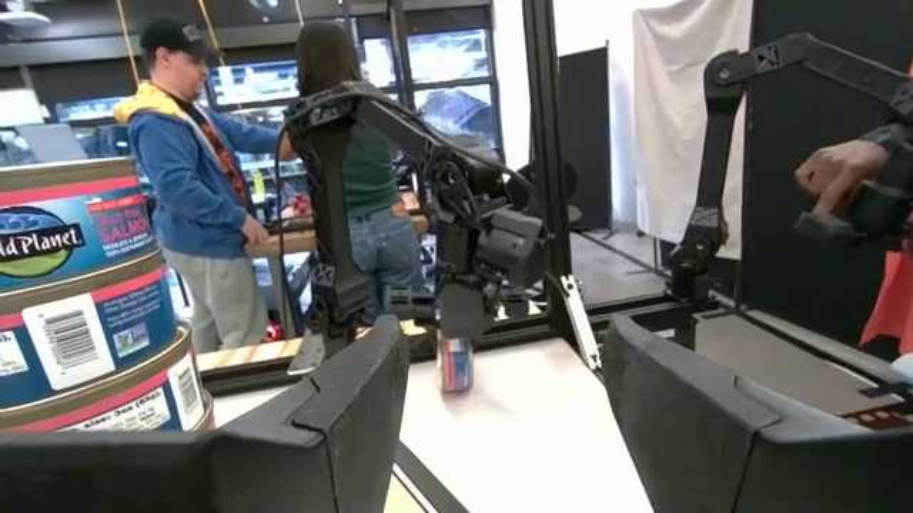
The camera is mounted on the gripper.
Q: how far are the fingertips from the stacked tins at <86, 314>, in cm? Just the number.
16.5
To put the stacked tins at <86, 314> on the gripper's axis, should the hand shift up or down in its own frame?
down
